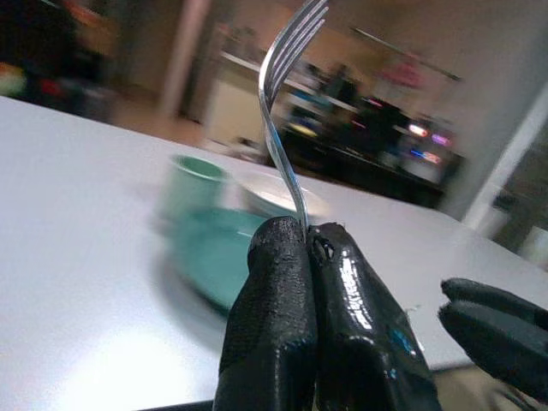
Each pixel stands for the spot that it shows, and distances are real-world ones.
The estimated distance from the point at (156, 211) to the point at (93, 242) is 11 centimetres.
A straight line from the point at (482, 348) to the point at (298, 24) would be 17 centimetres long.
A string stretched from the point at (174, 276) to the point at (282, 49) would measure 29 centimetres.
